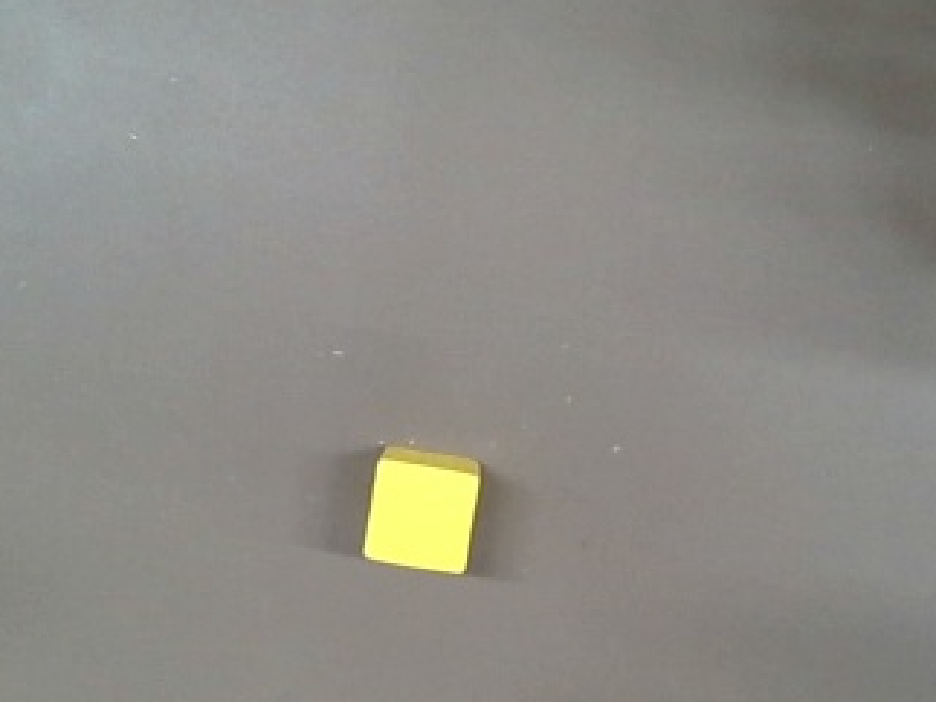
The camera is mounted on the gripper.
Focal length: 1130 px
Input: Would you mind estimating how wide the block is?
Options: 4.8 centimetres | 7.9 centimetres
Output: 4.8 centimetres
